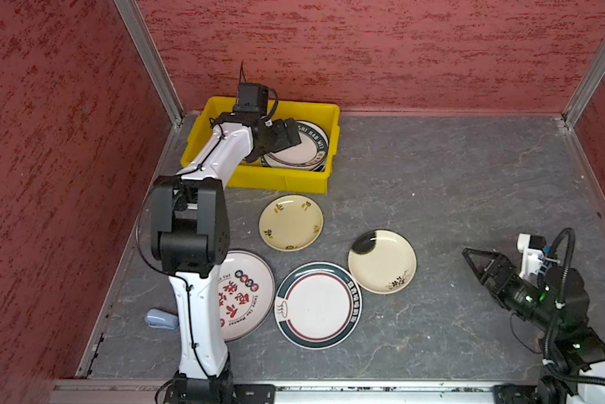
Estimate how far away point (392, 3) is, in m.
1.00
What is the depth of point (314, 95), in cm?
123.8
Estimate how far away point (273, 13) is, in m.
1.02
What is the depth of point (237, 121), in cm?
74.2
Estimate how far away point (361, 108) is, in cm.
128.1
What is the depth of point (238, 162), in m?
0.72
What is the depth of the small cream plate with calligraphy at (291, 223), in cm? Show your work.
Physical span ≈ 15.9 cm
Edges: (258, 223), (324, 223)
Span in pixels = 324 - 258 = 66 px
Focal length ≈ 410 px
Distance from the camera = focal length · physical span / span in pixels = 410 · 15.9 / 66 = 98.8 cm
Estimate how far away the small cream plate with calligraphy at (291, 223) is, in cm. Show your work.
Physical span ≈ 15.3 cm
Edges: (291, 193), (291, 253)
Span in pixels = 253 - 193 = 60 px
Distance from the camera = focal length · physical span / span in pixels = 410 · 15.3 / 60 = 104.5 cm
